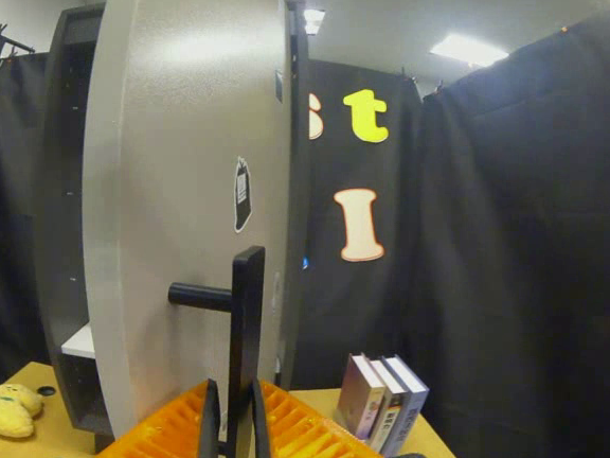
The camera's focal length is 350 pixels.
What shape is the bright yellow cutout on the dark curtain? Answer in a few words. A lowercase letter t
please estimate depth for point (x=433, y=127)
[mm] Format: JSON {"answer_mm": 1529}
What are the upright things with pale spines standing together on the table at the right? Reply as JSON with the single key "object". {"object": "books"}
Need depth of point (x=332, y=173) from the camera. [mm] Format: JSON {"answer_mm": 1442}
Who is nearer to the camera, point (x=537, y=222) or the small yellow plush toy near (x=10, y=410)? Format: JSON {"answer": "small yellow plush toy near (x=10, y=410)"}
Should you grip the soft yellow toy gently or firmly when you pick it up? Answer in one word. Gently
